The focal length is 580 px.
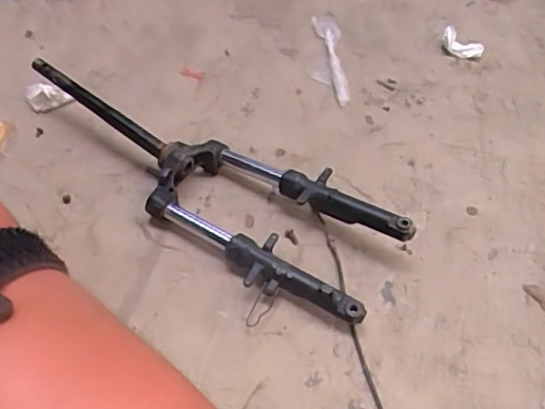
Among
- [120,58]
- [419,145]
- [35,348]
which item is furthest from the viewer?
[120,58]

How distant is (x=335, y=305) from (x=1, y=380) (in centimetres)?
68.3

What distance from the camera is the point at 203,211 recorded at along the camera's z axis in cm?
92.4

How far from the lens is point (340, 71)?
1.095 metres

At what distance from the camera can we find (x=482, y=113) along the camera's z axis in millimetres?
1104

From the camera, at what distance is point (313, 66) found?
1.140 metres

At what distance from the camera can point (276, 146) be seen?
1.037m

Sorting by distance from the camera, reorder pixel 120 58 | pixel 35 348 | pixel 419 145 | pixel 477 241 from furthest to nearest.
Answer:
pixel 120 58, pixel 419 145, pixel 477 241, pixel 35 348

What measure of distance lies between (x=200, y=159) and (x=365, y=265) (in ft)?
1.029

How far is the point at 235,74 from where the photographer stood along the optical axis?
1.083 m

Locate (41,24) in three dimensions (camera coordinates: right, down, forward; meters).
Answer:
(-0.464, -0.362, 1.159)

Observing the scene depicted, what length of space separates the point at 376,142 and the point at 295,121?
156 mm

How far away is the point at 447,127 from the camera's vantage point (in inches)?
42.01

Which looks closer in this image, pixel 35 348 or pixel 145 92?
pixel 35 348

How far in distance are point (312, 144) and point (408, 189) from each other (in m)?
0.182

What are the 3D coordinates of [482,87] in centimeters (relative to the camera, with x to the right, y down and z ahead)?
(42.6, -23.8, 117.1)

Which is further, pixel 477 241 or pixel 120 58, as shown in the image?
pixel 120 58

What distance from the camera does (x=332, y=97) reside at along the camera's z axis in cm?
108.7

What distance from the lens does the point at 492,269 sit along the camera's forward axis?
0.880 meters

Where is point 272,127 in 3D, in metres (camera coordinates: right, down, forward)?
(0.000, -0.141, 1.066)

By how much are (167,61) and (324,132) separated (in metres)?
0.339

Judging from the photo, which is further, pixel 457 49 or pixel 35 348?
pixel 457 49

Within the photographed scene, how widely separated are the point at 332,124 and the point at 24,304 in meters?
0.953
